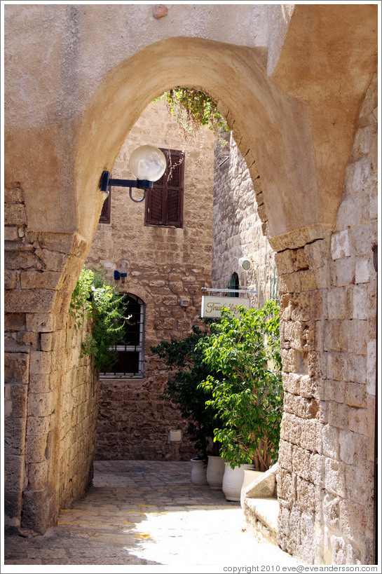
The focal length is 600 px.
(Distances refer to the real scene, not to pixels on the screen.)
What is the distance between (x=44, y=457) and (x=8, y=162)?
2.27 m

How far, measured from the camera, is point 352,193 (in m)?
4.01

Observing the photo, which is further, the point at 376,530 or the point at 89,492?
the point at 89,492

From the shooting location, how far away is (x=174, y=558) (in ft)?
14.5

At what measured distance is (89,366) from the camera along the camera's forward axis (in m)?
7.49

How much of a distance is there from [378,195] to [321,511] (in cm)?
219

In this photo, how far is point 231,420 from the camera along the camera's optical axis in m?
6.30

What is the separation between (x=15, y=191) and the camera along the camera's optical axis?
14.8 ft

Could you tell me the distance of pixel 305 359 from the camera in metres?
4.57

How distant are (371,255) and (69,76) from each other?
239 centimetres

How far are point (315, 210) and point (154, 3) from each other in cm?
181

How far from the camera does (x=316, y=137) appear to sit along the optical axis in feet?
13.5

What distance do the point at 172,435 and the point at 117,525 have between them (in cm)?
630

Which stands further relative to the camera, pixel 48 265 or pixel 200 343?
pixel 200 343

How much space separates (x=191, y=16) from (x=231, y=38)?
0.32m

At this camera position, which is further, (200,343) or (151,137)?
(151,137)

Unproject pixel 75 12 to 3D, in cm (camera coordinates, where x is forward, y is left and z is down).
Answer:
(416, 80, -190)

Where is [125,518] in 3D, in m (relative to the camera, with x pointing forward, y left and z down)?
(5.70, 0.62, 2.19)

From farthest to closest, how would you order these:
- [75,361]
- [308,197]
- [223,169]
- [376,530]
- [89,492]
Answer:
1. [223,169]
2. [89,492]
3. [75,361]
4. [308,197]
5. [376,530]

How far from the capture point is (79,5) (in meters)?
4.15

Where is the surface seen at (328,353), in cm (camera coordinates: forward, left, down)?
(419, -95, 46)

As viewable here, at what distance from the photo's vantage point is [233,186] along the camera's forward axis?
402 inches

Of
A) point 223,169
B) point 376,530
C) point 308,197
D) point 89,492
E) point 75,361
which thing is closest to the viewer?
point 376,530
